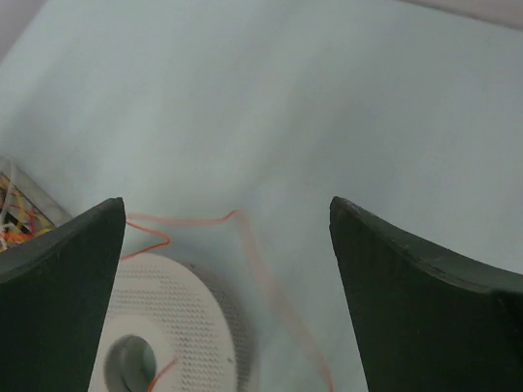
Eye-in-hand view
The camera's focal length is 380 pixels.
(1) On which side, left or right, of the fingers is the white round perforated spool at (x=161, y=304)?
Solution: Left.
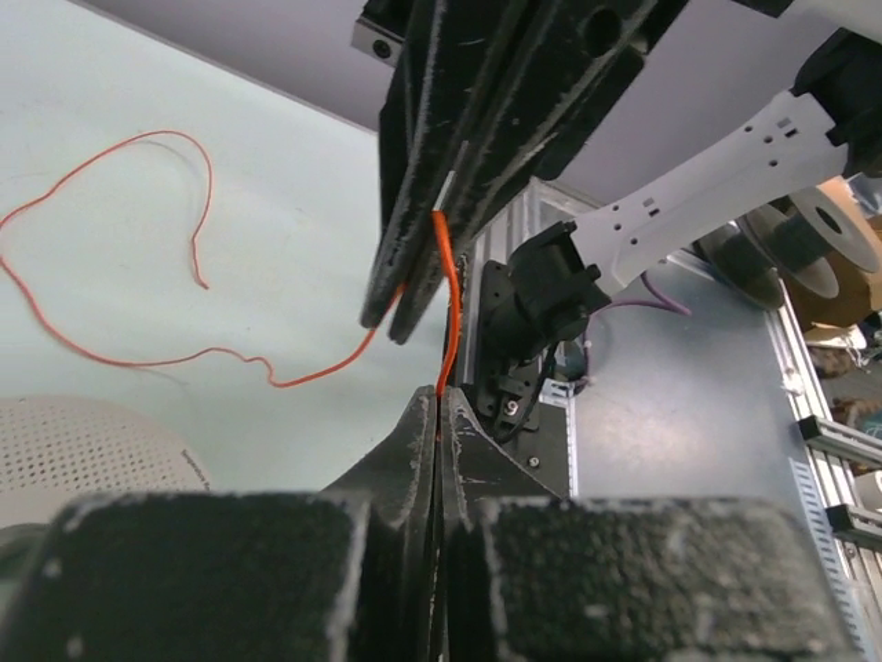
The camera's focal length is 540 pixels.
(2) On which side, left or right, of the fingers is the white round perforated spool at (x=65, y=447)?
Solution: Left.
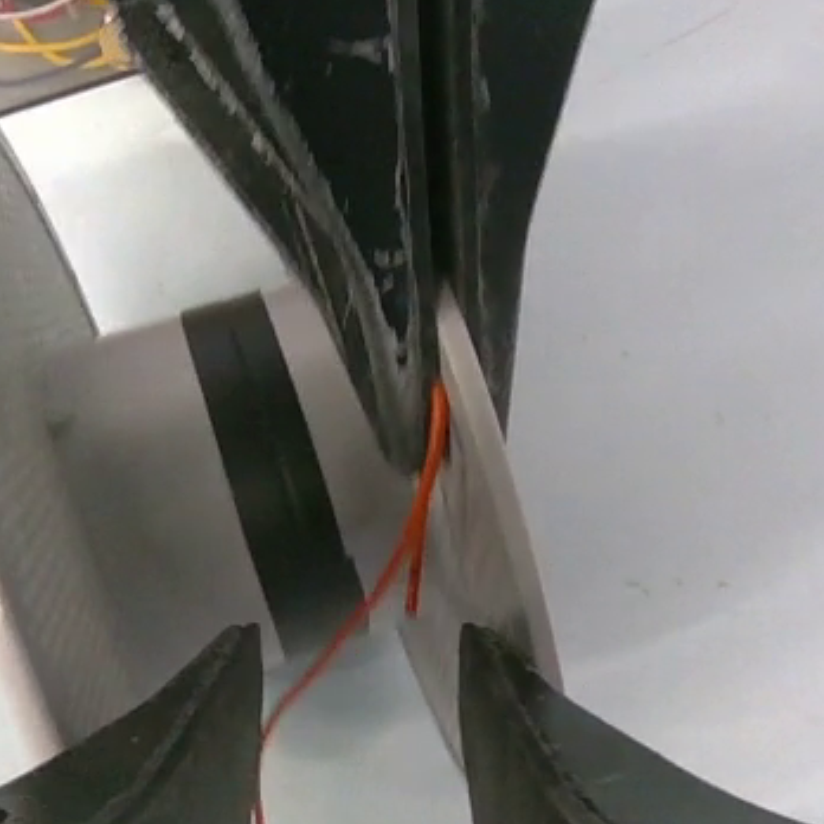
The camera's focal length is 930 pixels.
(3) On which side, left or right, of the fingers is the white round perforated spool at (x=479, y=557)?
Solution: Right.
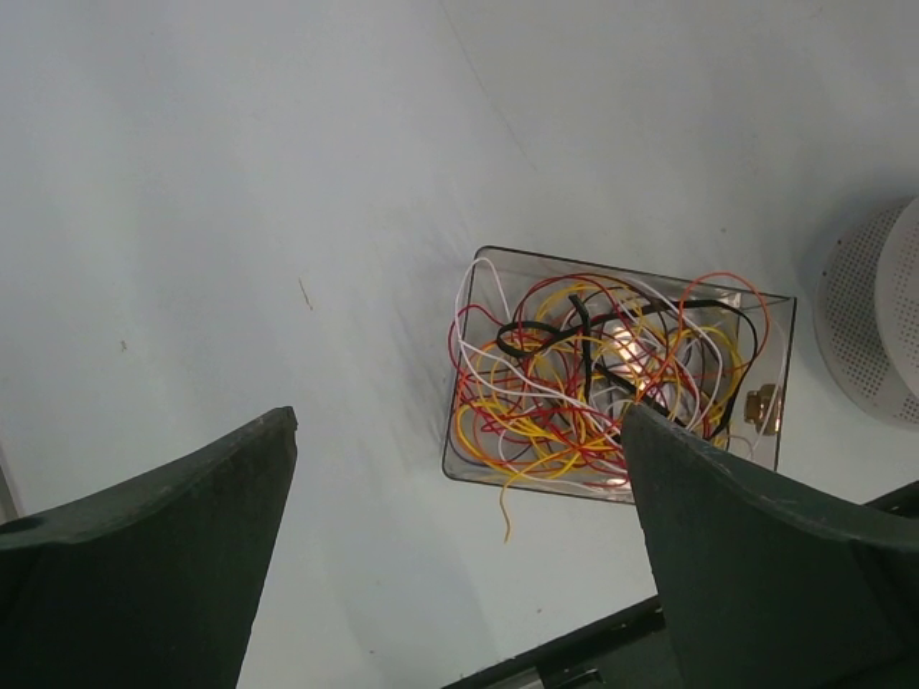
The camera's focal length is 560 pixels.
(4) On which side, left or right, of the fingers is the white round perforated spool at (x=856, y=359)?
Solution: Right.
